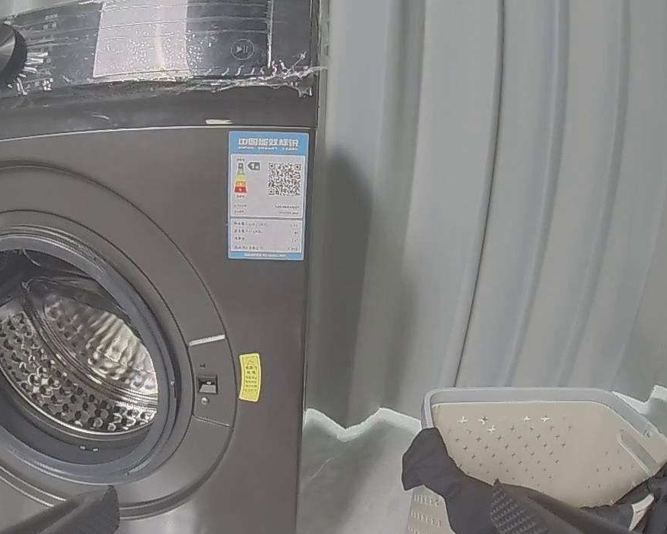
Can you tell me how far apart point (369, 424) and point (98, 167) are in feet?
3.261

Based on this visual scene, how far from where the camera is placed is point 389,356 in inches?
42.59

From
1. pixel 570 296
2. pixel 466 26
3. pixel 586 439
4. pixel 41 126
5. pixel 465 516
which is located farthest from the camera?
pixel 570 296

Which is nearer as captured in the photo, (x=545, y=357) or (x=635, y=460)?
(x=635, y=460)

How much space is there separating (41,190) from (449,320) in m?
0.911

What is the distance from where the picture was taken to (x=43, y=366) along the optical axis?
1.643 ft

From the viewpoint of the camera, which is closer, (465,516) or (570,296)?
(465,516)

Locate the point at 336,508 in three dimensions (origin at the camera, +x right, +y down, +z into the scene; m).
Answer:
(0.014, 0.525, 0.778)

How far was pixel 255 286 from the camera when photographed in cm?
36.0

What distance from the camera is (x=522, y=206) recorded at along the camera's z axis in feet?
3.094

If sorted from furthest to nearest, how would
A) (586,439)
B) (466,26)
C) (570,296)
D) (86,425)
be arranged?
(570,296), (466,26), (586,439), (86,425)

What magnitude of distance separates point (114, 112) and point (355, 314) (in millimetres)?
742

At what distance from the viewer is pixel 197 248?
0.346 m

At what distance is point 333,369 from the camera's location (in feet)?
3.360

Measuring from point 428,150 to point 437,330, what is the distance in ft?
1.490

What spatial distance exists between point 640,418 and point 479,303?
536 millimetres

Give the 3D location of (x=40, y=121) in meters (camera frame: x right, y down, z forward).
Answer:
(-0.266, -0.139, 0.297)

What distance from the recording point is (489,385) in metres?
1.067

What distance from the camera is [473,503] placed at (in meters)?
0.381

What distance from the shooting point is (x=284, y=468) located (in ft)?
1.382

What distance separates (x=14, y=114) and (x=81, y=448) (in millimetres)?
442

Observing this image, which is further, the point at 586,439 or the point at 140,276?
the point at 586,439

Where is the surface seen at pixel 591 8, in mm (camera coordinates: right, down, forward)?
(643, -637, 790)
